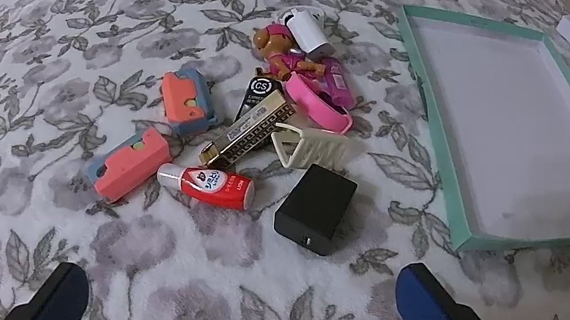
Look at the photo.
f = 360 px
gripper aperture needed for the black box near (x=309, y=216)?
Options: 1.8 centimetres | 8.4 centimetres | 3.9 centimetres | 18.0 centimetres
Answer:
3.9 centimetres
depth from camera for the red-and-white tube
Options: 13.5 centimetres | 26.5 centimetres | 6.9 centimetres | 3.5 centimetres
Answer:
26.5 centimetres
So how long's the black box near (x=309, y=216)?
Options: 2.9 centimetres | 5.6 centimetres
Answer:
5.6 centimetres
